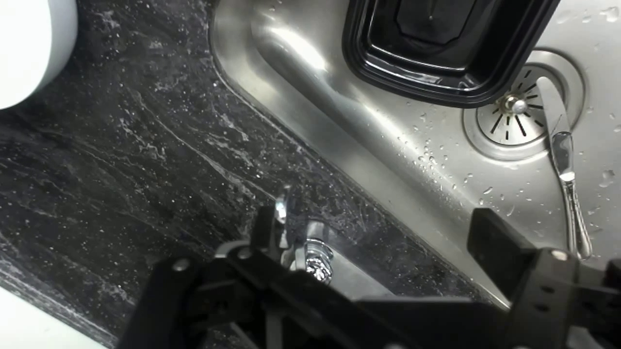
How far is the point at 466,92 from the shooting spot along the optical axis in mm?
314

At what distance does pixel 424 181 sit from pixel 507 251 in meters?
0.27

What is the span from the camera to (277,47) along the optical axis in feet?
1.05

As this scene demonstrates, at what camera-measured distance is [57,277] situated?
200 millimetres

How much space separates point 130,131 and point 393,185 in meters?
0.23

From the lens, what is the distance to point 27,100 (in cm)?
24.3

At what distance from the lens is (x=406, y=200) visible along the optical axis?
0.36 meters

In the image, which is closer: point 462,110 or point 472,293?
point 472,293

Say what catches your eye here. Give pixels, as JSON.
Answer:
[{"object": "tap", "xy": [318, 268]}]

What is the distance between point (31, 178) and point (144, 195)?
0.229 ft

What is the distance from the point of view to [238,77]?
0.24 m

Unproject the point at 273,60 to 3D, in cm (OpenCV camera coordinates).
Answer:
(-3.3, -10.5, 32.1)

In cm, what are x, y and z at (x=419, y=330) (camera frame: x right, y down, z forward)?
(2.6, 3.7, 8.5)

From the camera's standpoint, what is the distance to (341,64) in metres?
0.34

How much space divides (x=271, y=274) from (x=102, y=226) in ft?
0.63

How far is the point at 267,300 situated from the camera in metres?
0.10

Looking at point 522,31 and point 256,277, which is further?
point 522,31

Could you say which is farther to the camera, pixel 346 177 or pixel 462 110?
pixel 462 110
